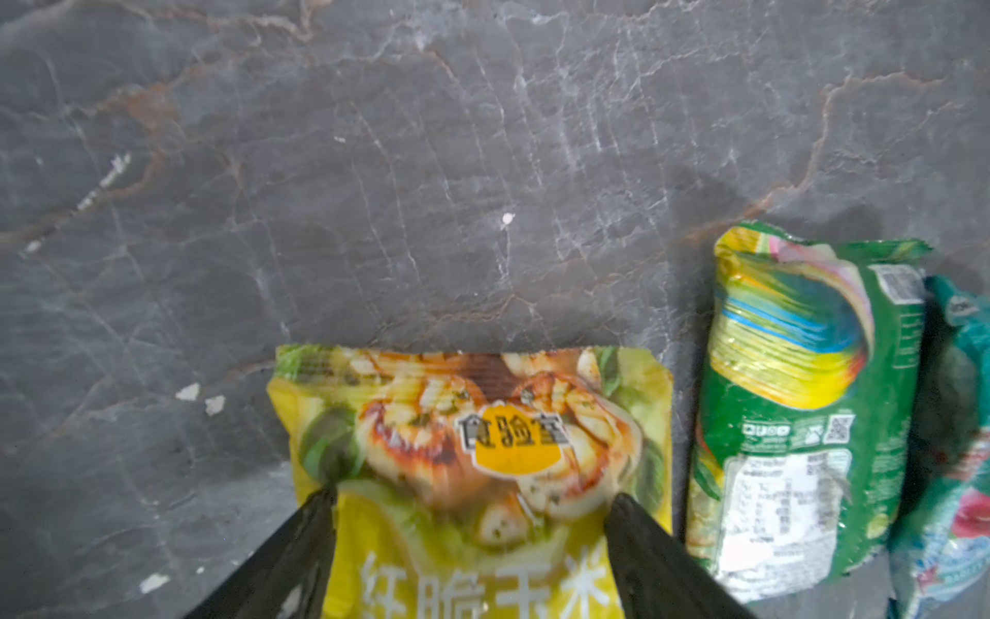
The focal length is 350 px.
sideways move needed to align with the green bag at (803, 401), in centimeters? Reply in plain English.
Taken left-right from the claw, the green bag at (803, 401) is located 12.4 centimeters to the right.
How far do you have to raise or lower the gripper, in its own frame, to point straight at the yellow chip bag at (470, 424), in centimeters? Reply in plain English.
The up/down offset of the yellow chip bag at (470, 424) from the tool axis, in the gripper's own frame, is 2.3 centimeters up.
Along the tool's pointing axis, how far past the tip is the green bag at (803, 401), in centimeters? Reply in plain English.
Projected onto the approach axis, the distance from the fingertips to the green bag at (803, 401) comes to 3.8 centimeters.
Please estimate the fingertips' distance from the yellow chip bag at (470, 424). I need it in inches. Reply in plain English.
The gap from the gripper tips to the yellow chip bag at (470, 424) is around 0.9 inches.
